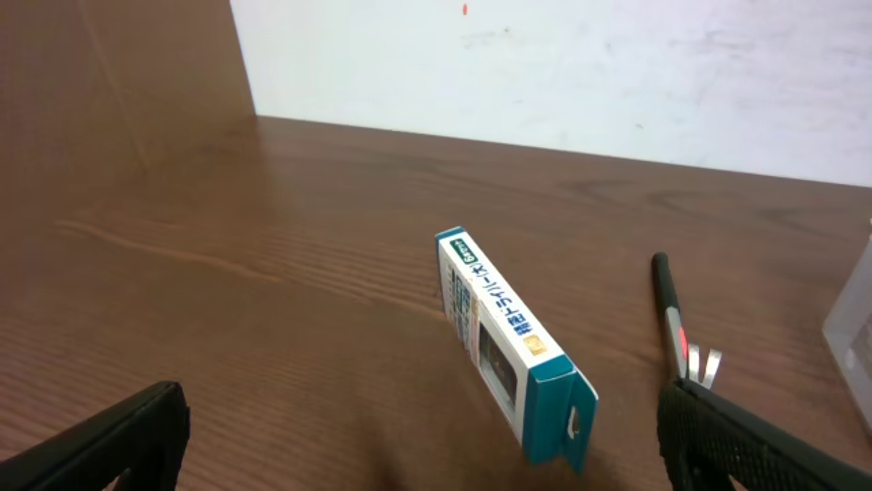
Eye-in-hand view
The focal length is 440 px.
**To grab the blue-and-white box at (511,343), do I steer left or right?**
Pretty sure it's right.

**would 3 in of forward travel leave the gripper short of the blue-and-white box at (511,343)
Write 1 for yes and 0 for no.**
1

